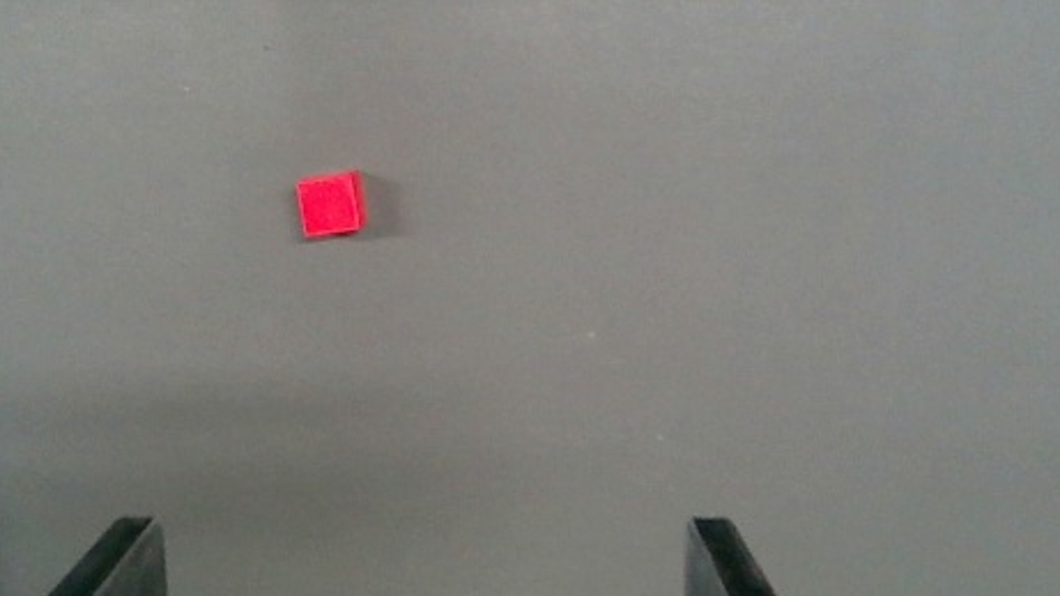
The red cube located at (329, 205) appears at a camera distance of 56 cm.
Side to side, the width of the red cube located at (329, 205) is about 4 cm.
